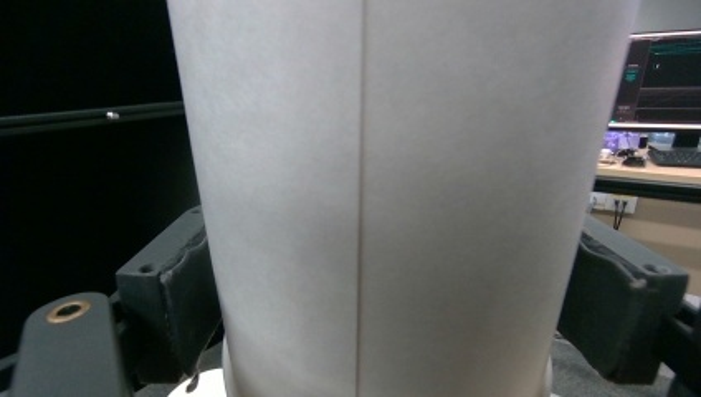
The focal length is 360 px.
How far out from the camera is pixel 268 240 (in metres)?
0.05

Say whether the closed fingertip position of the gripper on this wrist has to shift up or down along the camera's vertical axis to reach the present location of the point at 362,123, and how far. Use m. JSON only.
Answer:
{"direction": "up", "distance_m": 0.017}

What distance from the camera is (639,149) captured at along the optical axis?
1420 millimetres

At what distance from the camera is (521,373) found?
6.4 cm

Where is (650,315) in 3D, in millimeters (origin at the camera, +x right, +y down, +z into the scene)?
(53, 20, 62)

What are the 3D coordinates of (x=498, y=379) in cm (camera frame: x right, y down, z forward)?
(2.6, 3.1, 6.1)

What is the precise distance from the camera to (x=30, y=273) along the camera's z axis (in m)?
0.80

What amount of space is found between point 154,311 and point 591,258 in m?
0.09

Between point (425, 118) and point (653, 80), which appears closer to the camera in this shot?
point (425, 118)

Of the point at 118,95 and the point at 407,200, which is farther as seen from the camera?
the point at 118,95

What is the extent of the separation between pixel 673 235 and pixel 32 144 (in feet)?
6.07

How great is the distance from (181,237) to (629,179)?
3.775 ft

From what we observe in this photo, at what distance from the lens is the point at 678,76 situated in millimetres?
1317

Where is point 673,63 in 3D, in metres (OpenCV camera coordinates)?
(1.195, -0.499, 1.312)

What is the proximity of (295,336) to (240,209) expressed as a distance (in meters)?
0.02

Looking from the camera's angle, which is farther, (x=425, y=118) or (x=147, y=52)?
(x=147, y=52)

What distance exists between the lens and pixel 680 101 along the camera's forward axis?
1.33 meters

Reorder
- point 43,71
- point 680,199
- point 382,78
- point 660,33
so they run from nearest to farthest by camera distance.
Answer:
point 382,78 < point 43,71 < point 680,199 < point 660,33

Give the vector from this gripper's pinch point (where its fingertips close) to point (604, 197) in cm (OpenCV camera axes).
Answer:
(89.9, -1.4, 115.1)

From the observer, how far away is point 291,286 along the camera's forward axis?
2.13 inches

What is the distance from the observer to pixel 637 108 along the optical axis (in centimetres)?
139.2

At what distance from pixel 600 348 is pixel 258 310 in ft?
0.22

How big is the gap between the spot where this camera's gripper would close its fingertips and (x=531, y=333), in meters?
0.06

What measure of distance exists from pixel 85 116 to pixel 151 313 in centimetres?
99.7

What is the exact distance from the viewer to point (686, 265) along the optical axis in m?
1.20

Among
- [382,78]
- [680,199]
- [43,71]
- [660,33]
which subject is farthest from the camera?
[660,33]

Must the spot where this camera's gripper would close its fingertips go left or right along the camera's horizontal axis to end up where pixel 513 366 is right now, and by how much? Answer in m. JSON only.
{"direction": "right", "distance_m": 0.019}
